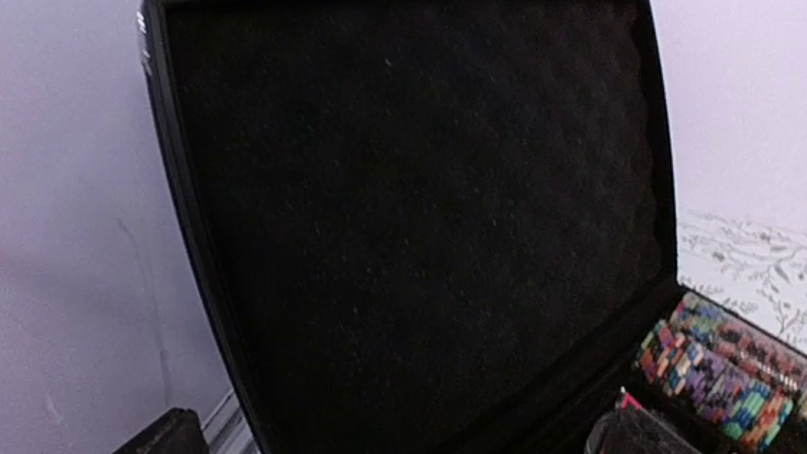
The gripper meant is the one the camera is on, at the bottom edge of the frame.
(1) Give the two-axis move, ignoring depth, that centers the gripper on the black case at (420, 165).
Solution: The horizontal and vertical correction to target the black case is 0.5 cm right and 1.7 cm up.
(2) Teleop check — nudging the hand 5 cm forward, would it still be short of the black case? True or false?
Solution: True
